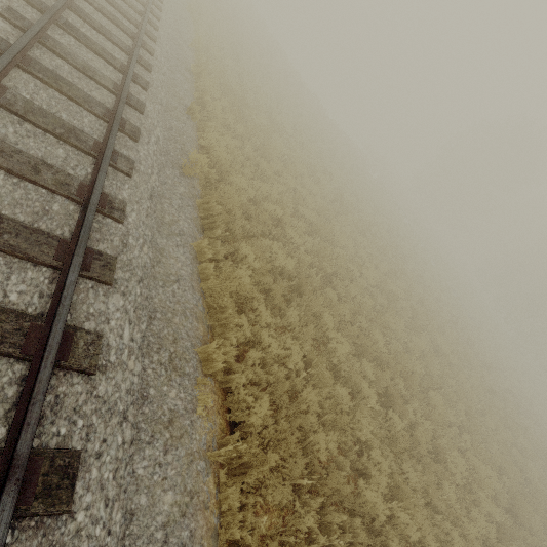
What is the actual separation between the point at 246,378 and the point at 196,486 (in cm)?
187

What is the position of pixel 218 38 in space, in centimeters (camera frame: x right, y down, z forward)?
(-280, -1190, 1584)

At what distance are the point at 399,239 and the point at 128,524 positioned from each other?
23.7 metres

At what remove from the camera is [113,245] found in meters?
4.21

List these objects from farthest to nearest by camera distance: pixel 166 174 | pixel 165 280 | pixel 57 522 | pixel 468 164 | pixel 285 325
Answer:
pixel 468 164 > pixel 285 325 > pixel 166 174 > pixel 165 280 > pixel 57 522

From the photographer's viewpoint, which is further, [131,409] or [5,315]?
[131,409]

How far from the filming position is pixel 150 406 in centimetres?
366

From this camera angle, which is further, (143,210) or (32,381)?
(143,210)

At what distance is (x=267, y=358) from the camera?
610 cm

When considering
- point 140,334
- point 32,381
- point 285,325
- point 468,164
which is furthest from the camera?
point 468,164

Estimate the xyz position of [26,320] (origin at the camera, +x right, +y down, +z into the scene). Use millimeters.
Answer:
(-2279, 428, 2964)

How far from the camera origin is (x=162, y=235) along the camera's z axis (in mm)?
5240

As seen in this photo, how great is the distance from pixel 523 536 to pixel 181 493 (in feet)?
39.9

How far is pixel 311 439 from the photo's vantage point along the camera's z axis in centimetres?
562

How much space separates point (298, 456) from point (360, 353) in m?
4.25

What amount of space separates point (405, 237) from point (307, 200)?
1444 centimetres

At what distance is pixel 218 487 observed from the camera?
13.5 feet

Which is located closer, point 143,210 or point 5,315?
point 5,315

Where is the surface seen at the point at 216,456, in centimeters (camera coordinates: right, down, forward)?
(-74, 231, 430)

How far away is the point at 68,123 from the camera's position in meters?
4.66

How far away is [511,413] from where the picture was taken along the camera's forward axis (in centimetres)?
1765
